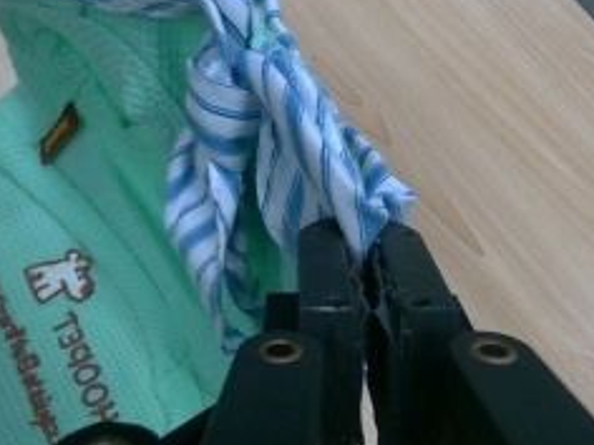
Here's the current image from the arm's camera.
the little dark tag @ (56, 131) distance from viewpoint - 22 centimeters.
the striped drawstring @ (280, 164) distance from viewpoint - 10 centimeters.
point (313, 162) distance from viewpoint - 9 centimeters.
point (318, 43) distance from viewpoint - 29 centimeters.
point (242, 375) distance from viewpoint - 6 centimeters.
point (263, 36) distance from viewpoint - 10 centimeters.
